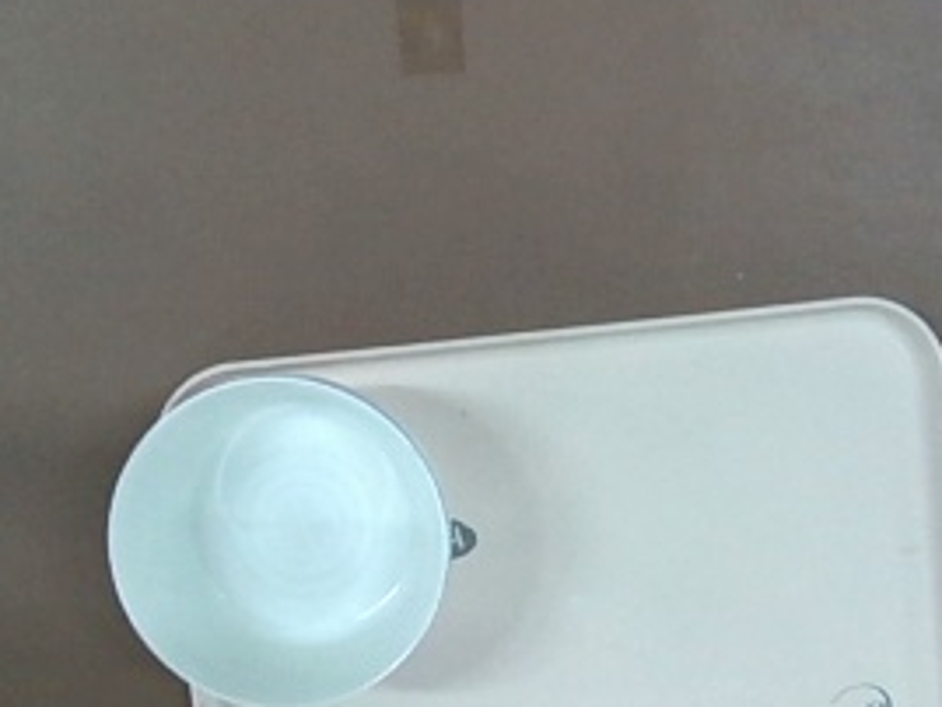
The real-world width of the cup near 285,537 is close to 4.7 inches.
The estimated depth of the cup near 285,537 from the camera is 20.3 inches.
